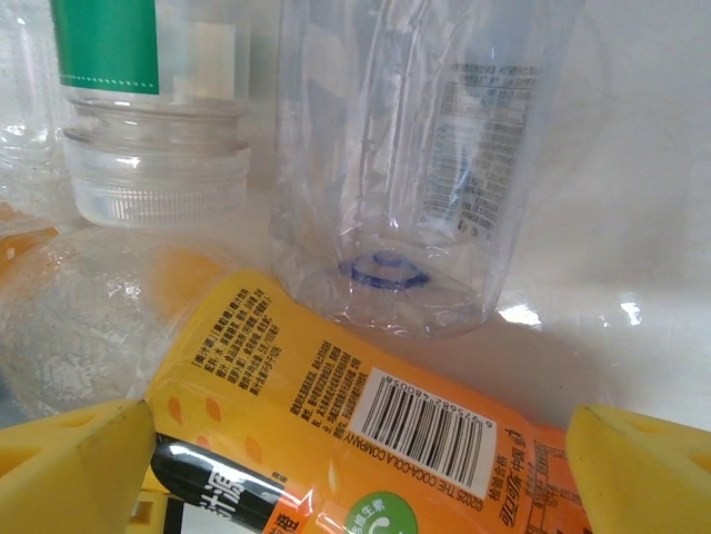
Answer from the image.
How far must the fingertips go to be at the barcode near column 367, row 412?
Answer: 3 mm
